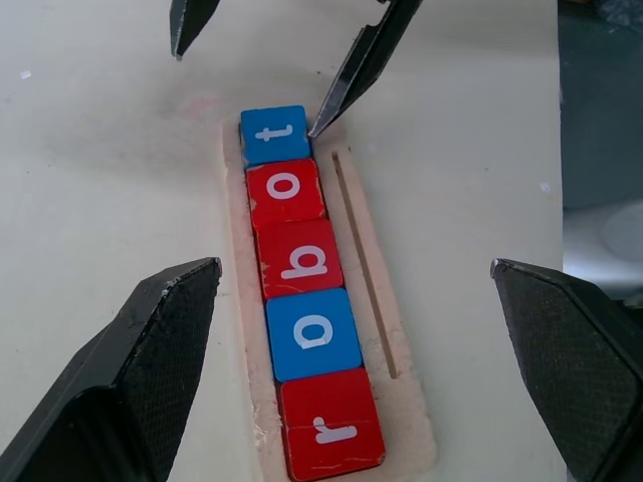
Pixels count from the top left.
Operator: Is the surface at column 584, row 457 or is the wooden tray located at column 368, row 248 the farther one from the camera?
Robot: I'd go with the wooden tray located at column 368, row 248.
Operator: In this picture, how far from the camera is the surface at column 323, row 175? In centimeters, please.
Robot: The depth is 18.2 cm.
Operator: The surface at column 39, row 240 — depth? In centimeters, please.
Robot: Roughly 16.3 cm from the viewpoint.
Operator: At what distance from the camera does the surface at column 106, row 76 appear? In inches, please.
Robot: Close to 8.1 in.
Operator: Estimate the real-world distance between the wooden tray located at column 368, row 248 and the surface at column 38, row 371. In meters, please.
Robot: About 0.131 m apart.
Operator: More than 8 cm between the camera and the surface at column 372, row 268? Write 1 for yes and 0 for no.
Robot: 1
